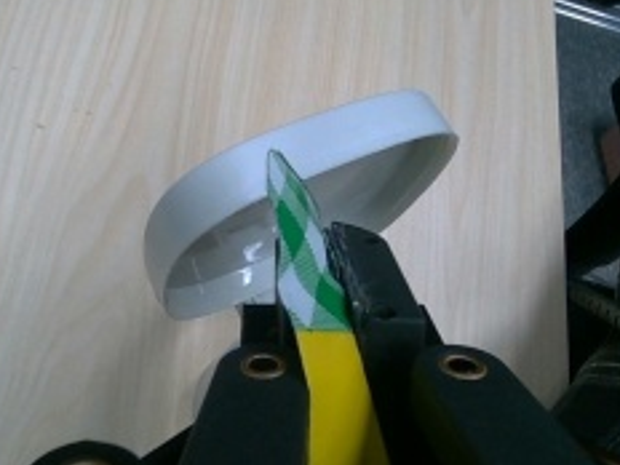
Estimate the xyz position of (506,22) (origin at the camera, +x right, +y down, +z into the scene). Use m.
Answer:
(0.127, -0.137, 0.386)

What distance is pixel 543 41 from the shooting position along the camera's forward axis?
0.389 m

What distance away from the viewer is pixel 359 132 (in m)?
0.113

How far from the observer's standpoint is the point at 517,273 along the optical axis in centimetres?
32.5

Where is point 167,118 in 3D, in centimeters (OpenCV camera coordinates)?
(-7.5, -5.9, 30.1)

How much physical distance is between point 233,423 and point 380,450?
22 mm

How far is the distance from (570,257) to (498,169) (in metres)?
0.267

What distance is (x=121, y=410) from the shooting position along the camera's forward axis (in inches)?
9.81

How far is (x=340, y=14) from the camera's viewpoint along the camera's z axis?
0.353 meters

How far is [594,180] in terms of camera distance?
1.213 m

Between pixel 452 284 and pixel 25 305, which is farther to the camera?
pixel 452 284

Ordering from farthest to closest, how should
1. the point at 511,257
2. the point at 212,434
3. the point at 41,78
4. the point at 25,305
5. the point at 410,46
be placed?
the point at 410,46
the point at 511,257
the point at 41,78
the point at 25,305
the point at 212,434

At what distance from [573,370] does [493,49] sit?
0.657 ft

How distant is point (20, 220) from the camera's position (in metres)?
0.264

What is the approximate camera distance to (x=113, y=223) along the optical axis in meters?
0.275

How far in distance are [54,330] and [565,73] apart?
4.218ft

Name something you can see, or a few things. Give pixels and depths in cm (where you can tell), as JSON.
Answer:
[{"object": "yellow film", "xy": [338, 436]}, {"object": "white bowl", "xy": [297, 142], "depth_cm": 10.6}]

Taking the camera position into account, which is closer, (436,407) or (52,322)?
(436,407)
